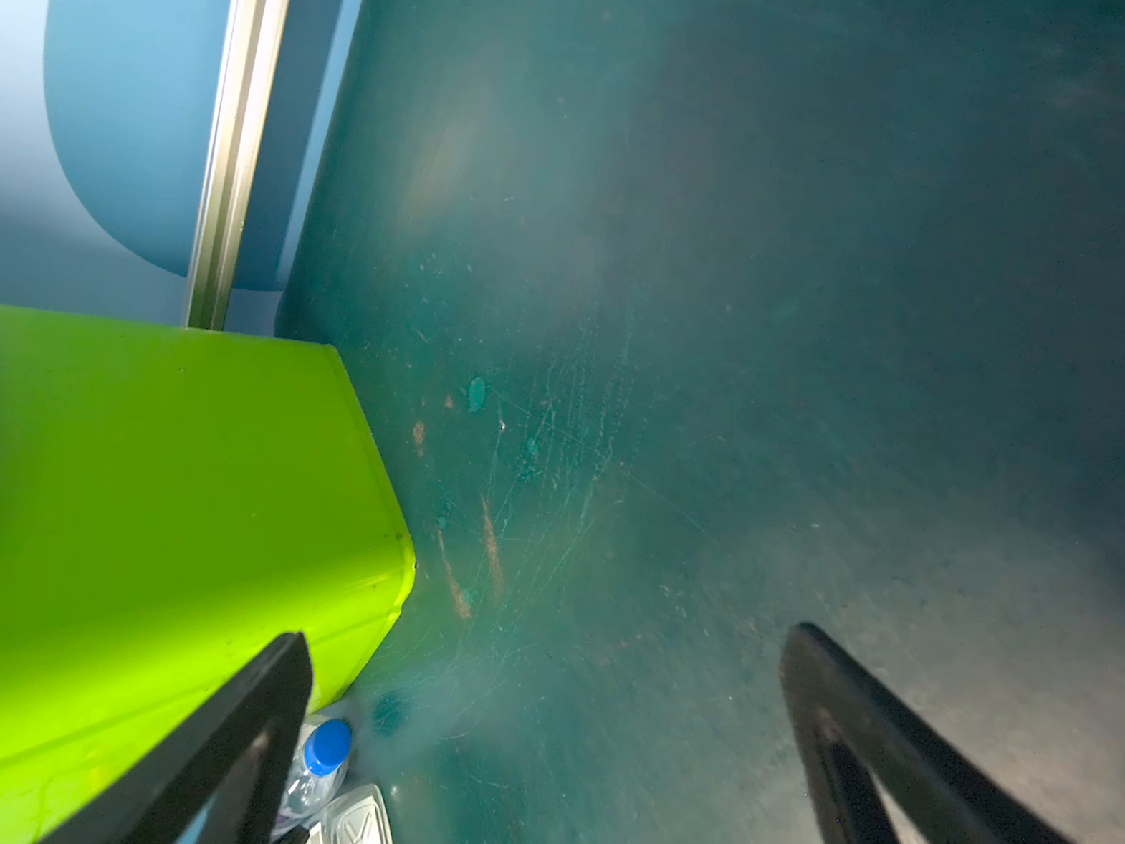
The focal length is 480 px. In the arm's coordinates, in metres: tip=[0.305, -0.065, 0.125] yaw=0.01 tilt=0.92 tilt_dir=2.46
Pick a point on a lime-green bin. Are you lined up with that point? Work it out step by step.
Lime-green bin: at (180, 519)
Spot straight below the gripper: (747, 542)
Offset right in the picture ≈ -0.250 m
Offset up in the picture ≈ -0.008 m (measured parallel to the ground, though from here the point appears above the landing spot)
Picture right, in the arm's axes = (cos(yaw), sin(yaw)) = (cos(0.01), sin(0.01)) = (1.000, 0.010)
Picture up, in the arm's axes = (-sin(yaw), cos(yaw)) = (-0.010, 1.000)
Move = offset right × picture right + offset up × picture up = -0.250 × (1.000, 0.010) + (-0.008) × (-0.010, 1.000) = (-0.250, -0.011) m
New position = tip + move = (0.305, -0.065) + (-0.250, -0.011) = (0.055, -0.076) m
Length of the move = √((-0.250)² + (-0.011)²) = 0.250 m
Lined up (within 0.02 m)? 0.250 ≥ 0.02, so no
